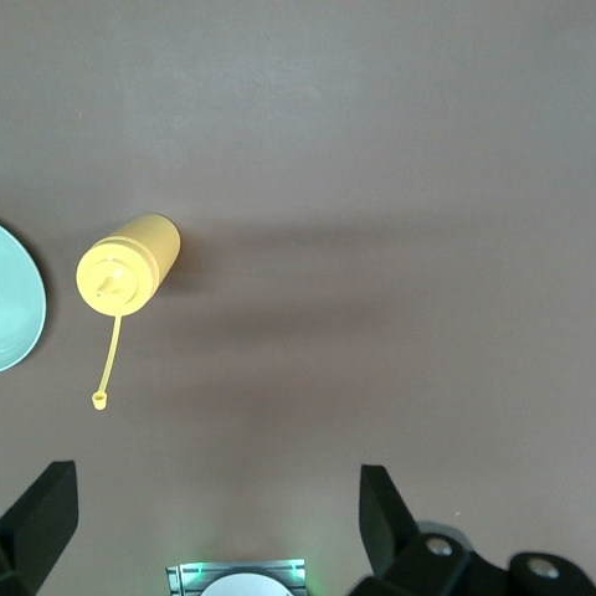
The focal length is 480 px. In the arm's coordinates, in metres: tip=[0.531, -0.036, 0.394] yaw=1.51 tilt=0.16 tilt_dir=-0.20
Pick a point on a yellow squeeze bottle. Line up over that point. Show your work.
Yellow squeeze bottle: at (121, 272)
Going straight down, the gripper lands at: (249, 256)
Error right in the picture ≈ -0.096 m
Error up in the picture ≈ 0.021 m (as if seen from straight overhead; perspective puts the point's pixel below the landing spot)
Picture right, in the arm's axes = (cos(yaw), sin(yaw)) = (cos(1.51), sin(1.51)) = (0.061, 0.998)
Picture up, in the arm's axes = (-sin(yaw), cos(yaw)) = (-0.998, 0.061)
Move = error right * picture right + error up * picture up = -0.096 * (0.061, 0.998) + 0.021 * (-0.998, 0.061) = (-0.027, -0.095) m
Goal = tip + move = (0.531, -0.036) + (-0.027, -0.095) = (0.504, -0.131) m
Length of the move = sqrt((-0.027)^2 + (-0.095)^2) = 0.099 m
Lined up before moving (within 0.02 m)? 0.099 >= 0.02, so no
